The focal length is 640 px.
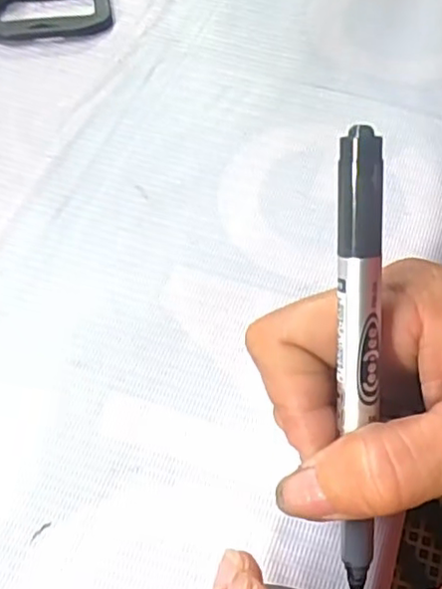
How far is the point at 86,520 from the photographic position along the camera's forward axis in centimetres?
19.5

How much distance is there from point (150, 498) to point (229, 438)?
0.032 m

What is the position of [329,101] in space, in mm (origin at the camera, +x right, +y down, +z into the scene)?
(49, -85, 296)

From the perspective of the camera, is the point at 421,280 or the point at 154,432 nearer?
the point at 421,280

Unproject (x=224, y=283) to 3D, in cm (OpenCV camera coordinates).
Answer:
(0.2, -0.4, 24.5)

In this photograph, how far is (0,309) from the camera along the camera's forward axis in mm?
241

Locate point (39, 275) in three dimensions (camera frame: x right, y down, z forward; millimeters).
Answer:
(-67, -6, 248)

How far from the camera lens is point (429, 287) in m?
0.156

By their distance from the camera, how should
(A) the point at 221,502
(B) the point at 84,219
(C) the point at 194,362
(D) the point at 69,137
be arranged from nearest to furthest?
(A) the point at 221,502 < (C) the point at 194,362 < (B) the point at 84,219 < (D) the point at 69,137

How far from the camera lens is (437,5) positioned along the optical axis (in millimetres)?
335

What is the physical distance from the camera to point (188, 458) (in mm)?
206

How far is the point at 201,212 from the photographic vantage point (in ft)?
0.871

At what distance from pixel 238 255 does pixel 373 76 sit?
0.391ft

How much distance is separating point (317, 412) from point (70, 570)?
0.300ft

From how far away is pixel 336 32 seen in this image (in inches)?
12.79

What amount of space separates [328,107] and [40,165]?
0.127 meters

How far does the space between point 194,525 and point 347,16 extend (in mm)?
261

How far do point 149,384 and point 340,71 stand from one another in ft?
0.587

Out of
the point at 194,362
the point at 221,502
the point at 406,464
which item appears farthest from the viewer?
the point at 194,362

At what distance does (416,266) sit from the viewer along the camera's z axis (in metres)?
0.160

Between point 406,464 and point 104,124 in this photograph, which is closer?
point 406,464

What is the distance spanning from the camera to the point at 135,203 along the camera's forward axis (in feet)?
0.880

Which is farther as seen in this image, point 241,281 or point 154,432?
point 241,281
